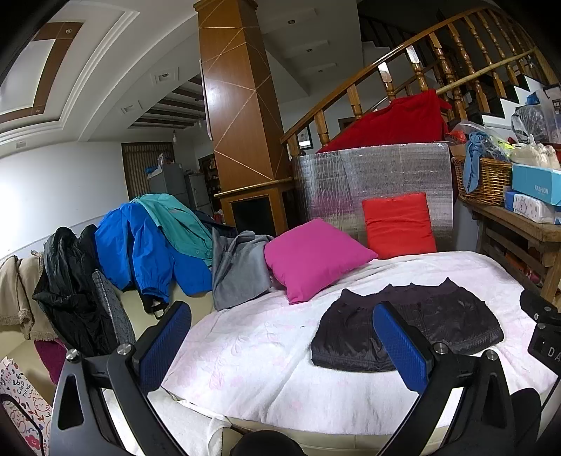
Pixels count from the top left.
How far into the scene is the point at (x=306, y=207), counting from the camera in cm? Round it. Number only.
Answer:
137
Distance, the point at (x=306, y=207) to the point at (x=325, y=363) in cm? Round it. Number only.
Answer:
106
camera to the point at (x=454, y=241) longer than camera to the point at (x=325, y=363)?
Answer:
Yes
